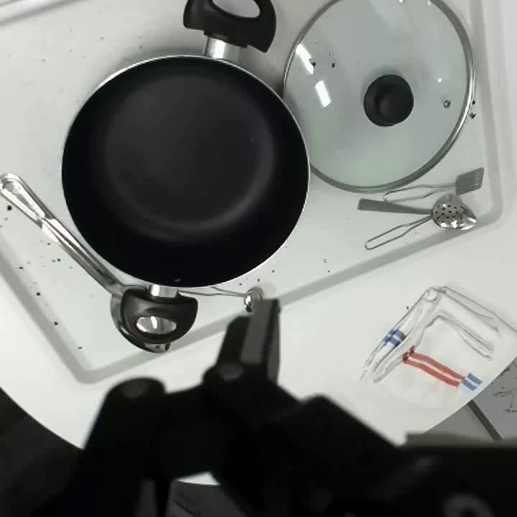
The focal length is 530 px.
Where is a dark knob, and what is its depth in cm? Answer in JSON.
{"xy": [390, 98], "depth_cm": 60.2}
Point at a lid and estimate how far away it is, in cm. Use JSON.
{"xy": [380, 70], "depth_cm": 63.0}
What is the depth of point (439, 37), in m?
0.630
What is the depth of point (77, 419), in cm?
75.4
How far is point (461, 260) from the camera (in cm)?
80.3
